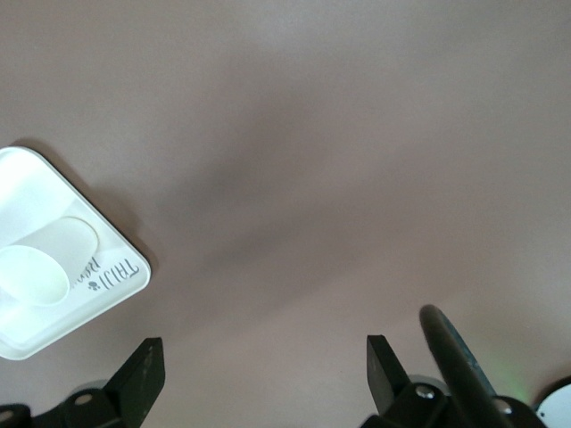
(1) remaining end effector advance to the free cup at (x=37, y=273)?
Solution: approx. 194mm
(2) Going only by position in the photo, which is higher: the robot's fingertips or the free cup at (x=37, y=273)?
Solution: the free cup at (x=37, y=273)
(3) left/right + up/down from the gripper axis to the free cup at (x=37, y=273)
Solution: left by 249mm; down by 23mm
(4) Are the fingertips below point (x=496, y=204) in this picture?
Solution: yes
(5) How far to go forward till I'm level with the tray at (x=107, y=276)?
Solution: approx. 285mm
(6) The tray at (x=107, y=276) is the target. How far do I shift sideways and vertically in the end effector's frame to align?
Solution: left by 223mm; down by 54mm
